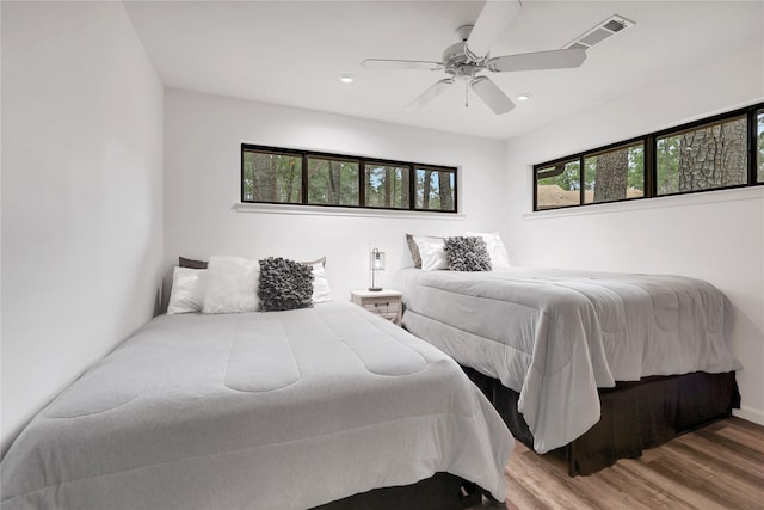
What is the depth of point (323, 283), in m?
2.735
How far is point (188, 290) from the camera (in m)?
2.393
